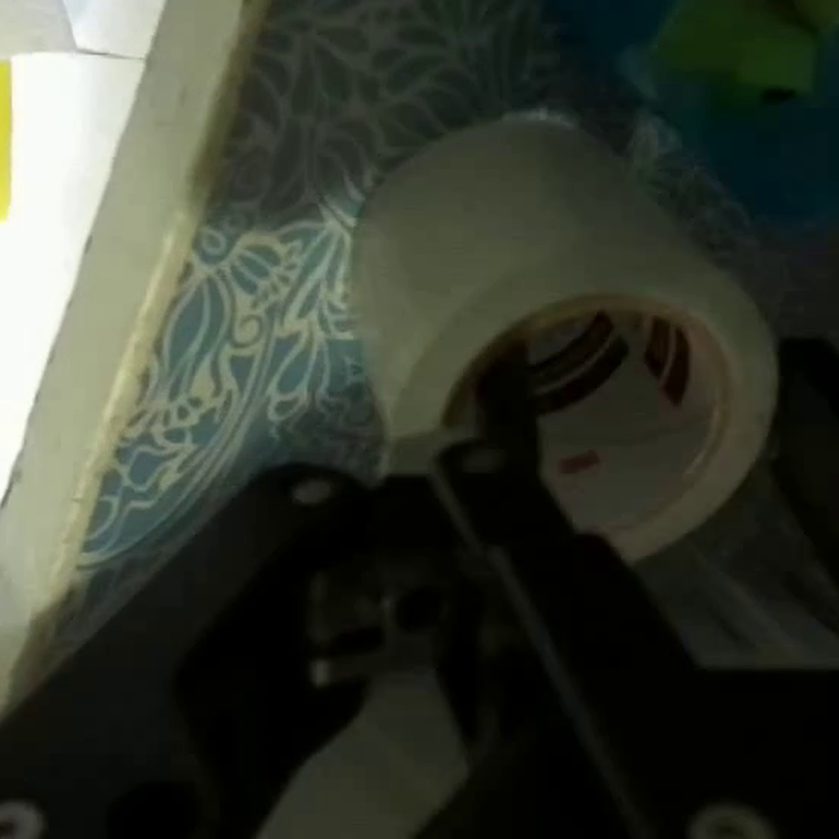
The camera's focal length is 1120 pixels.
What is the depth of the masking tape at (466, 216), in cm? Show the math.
Physical size ≈ 7.1 cm
Edges: (353, 245), (774, 406)
Size in the image = √((774 - 353)² + (406 - 245)²) = 451 px
Distance = focal length · physical size / size in the image = 1120 · 7.1 / 451 = 17.6 cm
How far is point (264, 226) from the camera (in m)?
0.176
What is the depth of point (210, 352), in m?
0.183
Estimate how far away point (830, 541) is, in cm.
14.5
